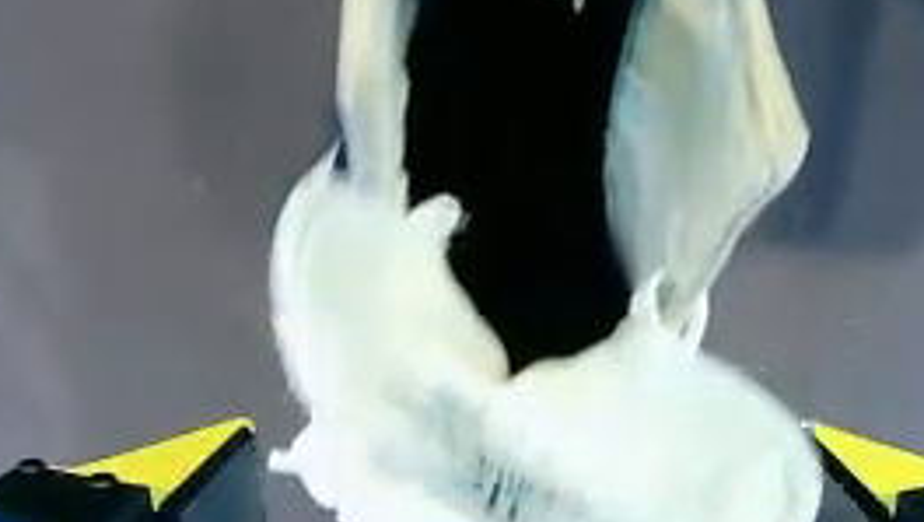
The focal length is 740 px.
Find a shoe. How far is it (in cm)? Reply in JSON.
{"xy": [568, 110], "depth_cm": 19.3}
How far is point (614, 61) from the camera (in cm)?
18.8
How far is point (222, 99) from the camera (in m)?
0.22
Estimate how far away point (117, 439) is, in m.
0.23
